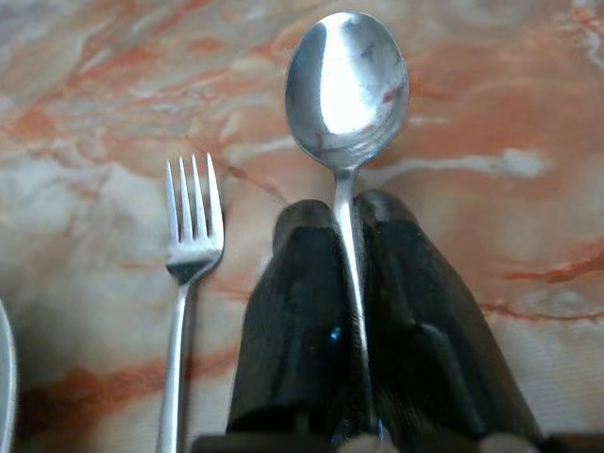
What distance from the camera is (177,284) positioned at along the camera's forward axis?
0.15m

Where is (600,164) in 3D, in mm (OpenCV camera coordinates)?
(115, -24, 146)

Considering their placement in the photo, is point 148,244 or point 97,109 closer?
point 148,244

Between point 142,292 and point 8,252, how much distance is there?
3.32 inches

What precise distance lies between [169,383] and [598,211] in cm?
15.8

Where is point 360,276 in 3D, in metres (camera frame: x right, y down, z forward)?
(0.012, 0.011, 0.080)

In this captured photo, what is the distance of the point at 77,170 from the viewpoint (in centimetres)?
20.8

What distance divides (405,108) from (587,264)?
7.9cm

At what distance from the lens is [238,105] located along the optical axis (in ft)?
0.70

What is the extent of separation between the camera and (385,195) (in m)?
0.10

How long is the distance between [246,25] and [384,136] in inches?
7.92

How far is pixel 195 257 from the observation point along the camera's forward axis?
0.493 ft

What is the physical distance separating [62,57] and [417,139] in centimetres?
28.9

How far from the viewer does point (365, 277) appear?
0.249 ft

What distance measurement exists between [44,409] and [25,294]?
56 millimetres

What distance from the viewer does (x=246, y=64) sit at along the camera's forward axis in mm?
238

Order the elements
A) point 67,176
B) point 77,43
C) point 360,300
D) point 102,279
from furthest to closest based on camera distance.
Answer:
point 77,43 → point 67,176 → point 102,279 → point 360,300

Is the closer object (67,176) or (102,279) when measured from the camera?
(102,279)

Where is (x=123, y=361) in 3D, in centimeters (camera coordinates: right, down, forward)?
(-6.2, 4.8, 13.2)

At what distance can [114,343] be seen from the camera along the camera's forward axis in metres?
0.14

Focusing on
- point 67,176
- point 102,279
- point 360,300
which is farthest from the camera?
point 67,176

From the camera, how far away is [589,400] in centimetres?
10.2

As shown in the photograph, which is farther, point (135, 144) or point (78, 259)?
point (135, 144)
